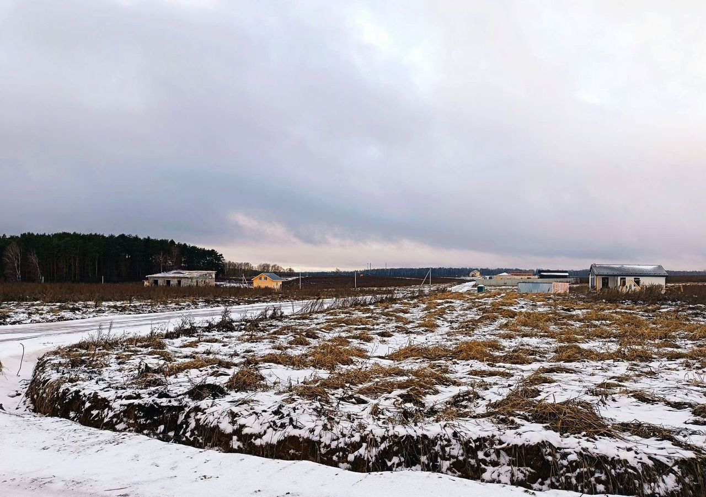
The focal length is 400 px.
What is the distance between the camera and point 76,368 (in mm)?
7551

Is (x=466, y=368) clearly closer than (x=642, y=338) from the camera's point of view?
Yes

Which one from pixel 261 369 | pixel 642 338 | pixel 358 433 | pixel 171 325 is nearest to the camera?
pixel 358 433

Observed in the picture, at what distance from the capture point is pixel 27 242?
78500 millimetres

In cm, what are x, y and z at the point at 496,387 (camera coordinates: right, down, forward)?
(216, 210, 605)

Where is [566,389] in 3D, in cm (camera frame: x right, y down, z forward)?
(308, 203, 577)

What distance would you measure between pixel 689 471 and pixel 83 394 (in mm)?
7427

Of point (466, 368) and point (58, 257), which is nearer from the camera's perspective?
point (466, 368)

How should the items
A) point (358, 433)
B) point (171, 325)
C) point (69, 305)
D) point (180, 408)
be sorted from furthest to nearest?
point (69, 305) > point (171, 325) > point (180, 408) > point (358, 433)

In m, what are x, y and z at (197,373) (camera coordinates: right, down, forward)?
(-2.79, 2.23, 7.20)

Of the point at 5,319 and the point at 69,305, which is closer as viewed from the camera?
the point at 5,319

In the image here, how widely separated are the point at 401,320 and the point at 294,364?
27.6 feet

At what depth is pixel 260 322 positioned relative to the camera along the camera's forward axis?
1546cm

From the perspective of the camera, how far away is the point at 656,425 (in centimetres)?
428

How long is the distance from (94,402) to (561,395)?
21.5 ft

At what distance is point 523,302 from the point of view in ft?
78.0

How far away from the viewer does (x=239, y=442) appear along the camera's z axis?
4.68 meters

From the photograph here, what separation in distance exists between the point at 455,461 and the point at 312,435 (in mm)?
1573

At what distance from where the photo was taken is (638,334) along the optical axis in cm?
1092

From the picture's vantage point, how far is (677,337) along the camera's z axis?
10.6 meters

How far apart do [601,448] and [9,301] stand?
33.3 metres

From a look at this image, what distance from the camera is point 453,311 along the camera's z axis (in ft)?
63.7

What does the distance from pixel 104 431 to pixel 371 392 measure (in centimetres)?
354
